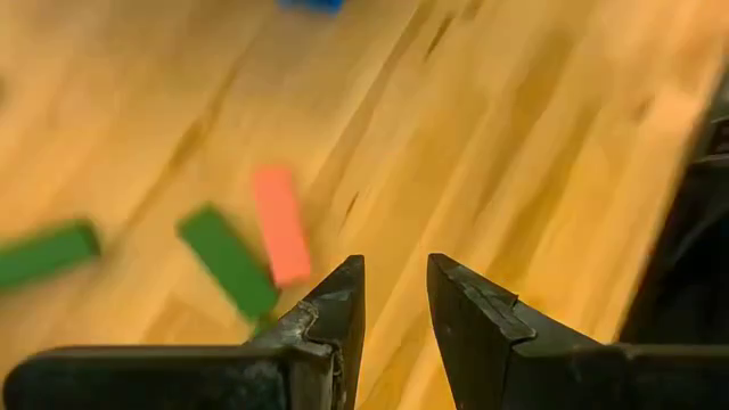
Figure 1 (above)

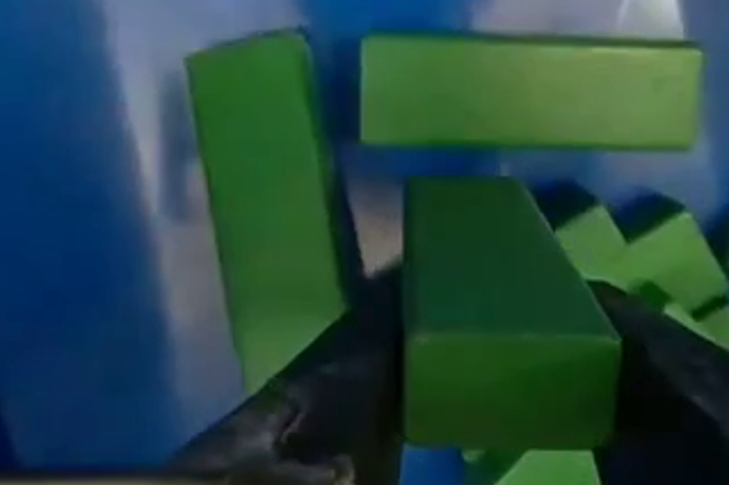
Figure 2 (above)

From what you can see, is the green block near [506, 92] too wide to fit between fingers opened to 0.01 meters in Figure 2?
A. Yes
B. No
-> A
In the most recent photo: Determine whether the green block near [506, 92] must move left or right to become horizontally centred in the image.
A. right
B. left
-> B
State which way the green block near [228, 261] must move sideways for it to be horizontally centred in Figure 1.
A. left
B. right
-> B
